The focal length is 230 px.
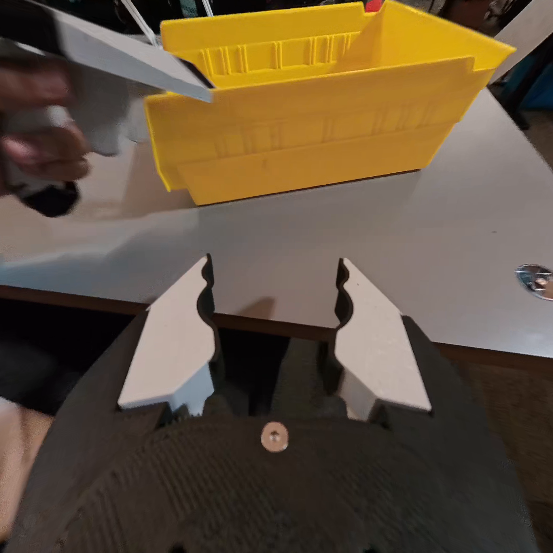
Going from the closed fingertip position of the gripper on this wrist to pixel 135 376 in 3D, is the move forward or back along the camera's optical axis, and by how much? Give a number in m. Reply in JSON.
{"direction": "back", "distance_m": 0.087}

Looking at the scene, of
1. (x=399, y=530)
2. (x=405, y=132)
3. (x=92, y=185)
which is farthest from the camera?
(x=92, y=185)

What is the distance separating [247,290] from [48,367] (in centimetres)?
23.2

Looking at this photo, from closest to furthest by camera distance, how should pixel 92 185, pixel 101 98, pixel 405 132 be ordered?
pixel 101 98 < pixel 405 132 < pixel 92 185

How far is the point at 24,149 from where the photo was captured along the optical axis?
13.8 cm

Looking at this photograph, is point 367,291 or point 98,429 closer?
point 98,429

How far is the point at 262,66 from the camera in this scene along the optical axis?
0.310 metres

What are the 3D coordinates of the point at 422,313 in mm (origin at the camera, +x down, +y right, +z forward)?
(28, 110, 176)

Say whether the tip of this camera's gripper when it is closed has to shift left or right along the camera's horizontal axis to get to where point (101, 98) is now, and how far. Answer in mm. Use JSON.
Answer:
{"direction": "left", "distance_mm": 93}

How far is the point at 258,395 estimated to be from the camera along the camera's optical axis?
31.7cm

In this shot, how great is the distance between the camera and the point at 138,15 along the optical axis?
0.448m

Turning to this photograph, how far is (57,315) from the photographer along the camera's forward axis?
0.847 feet

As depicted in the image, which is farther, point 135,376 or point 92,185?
point 92,185

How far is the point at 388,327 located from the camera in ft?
0.269

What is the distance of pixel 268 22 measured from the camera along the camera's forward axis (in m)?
0.280

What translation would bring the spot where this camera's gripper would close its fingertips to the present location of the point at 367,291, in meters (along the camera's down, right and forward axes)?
(0.021, 0.039, -0.053)

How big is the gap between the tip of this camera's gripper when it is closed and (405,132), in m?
0.184

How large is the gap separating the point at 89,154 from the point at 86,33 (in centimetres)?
27.3

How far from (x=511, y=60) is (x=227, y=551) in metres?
2.863

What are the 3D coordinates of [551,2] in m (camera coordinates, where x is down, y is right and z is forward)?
(-1.712, 1.719, 1.447)

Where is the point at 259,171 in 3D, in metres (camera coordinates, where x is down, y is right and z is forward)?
(-0.100, -0.017, 0.222)

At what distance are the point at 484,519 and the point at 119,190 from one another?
34.3 centimetres

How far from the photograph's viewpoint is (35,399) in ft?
0.736

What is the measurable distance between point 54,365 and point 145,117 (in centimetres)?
26.0

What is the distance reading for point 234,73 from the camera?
0.309 meters

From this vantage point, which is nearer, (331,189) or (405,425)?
(405,425)

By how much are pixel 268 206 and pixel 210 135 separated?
0.084 meters
